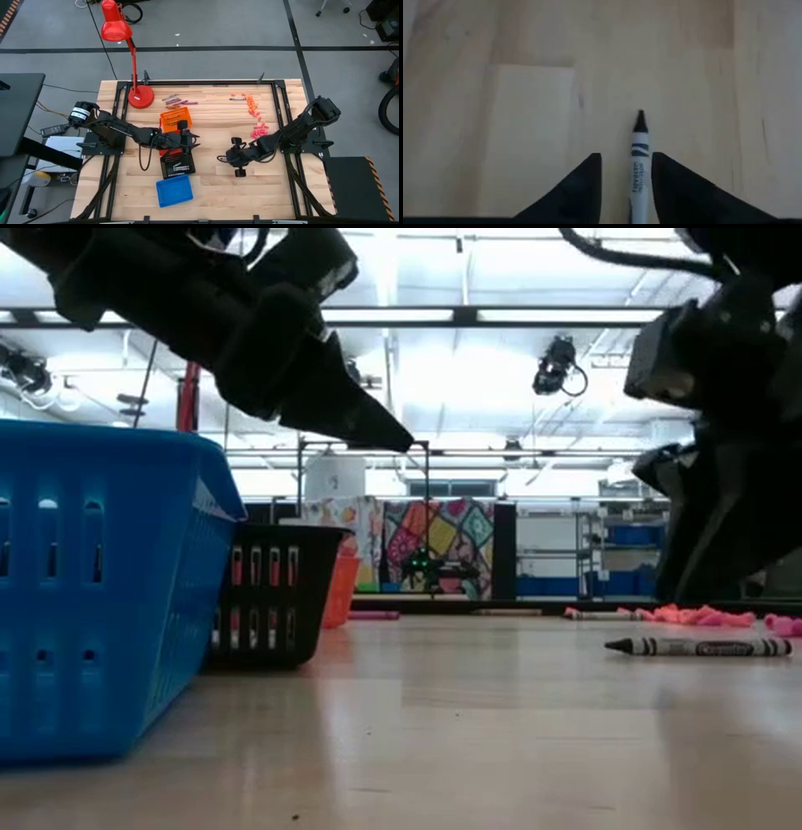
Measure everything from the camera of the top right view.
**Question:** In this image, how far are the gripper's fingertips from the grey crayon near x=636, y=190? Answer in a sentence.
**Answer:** The grey crayon near x=636, y=190 sits 1.4 centimeters from the gripper's fingertips.

